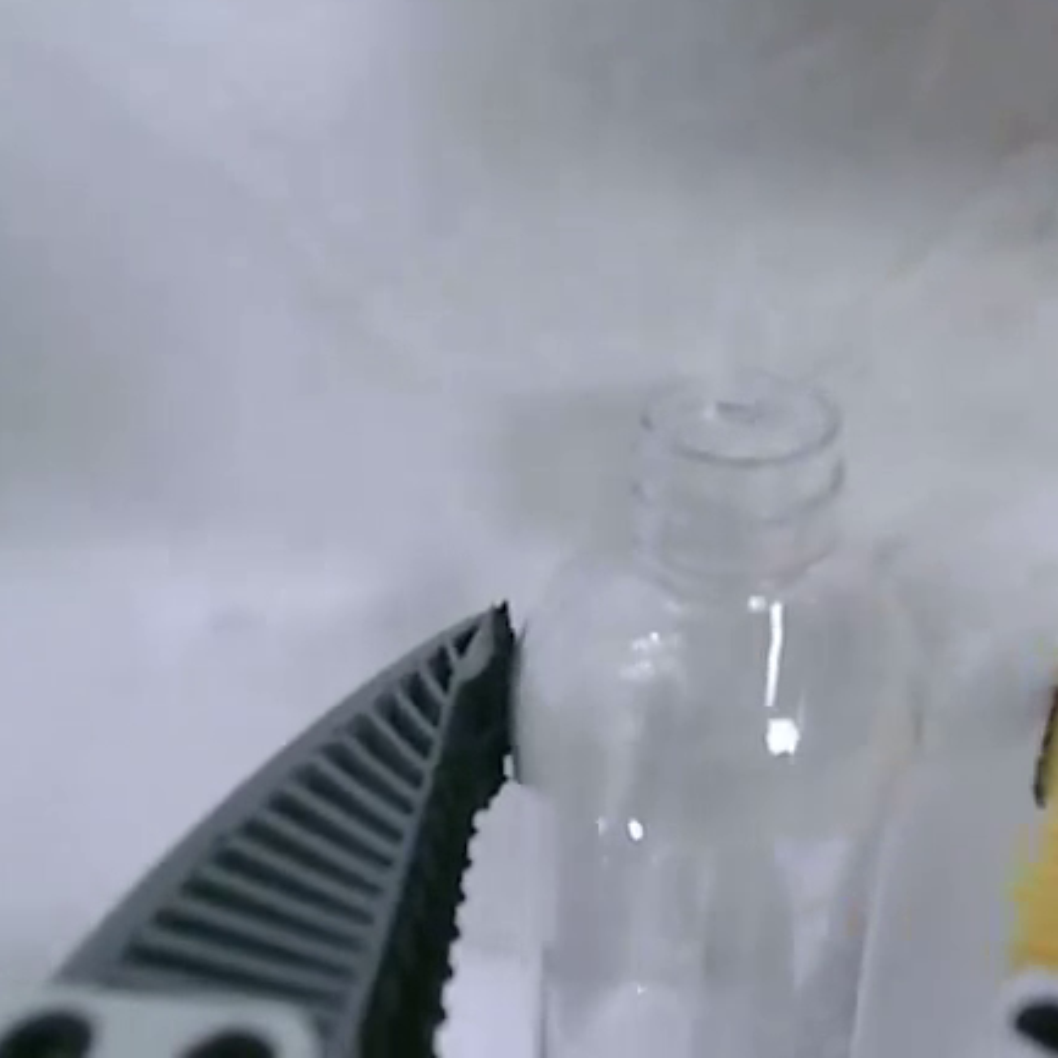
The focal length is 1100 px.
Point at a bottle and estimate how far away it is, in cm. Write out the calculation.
Position in the image: (714, 722)
Edges: (516, 715), (917, 715)
Size in the image = 917 - 516 = 401 px
True size ≈ 5.0 cm
Distance = focal length · true size / size in the image = 1100 · 5.0 / 401 = 13.7 cm
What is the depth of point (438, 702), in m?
0.11
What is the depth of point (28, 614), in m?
0.14
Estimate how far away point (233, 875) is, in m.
0.09
